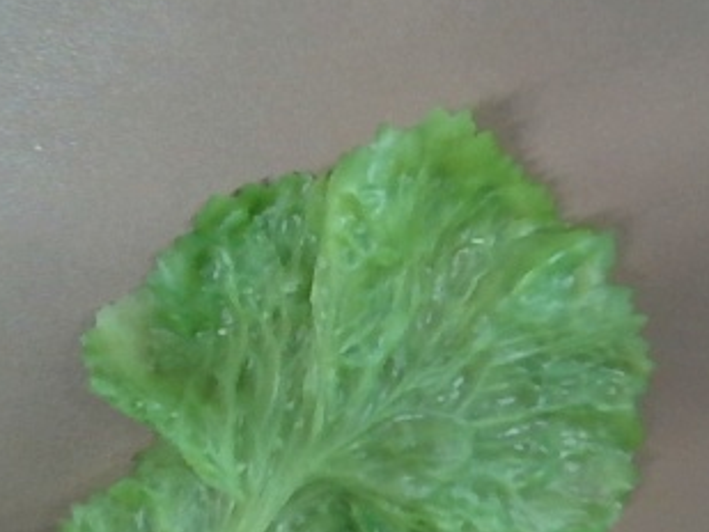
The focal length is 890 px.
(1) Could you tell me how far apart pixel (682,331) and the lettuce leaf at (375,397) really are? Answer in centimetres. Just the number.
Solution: 7.5
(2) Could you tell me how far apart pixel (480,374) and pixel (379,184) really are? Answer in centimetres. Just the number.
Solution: 5.0
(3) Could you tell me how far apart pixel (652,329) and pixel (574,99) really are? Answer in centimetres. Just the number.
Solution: 5.7
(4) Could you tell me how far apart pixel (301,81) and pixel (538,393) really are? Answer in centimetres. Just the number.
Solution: 8.6
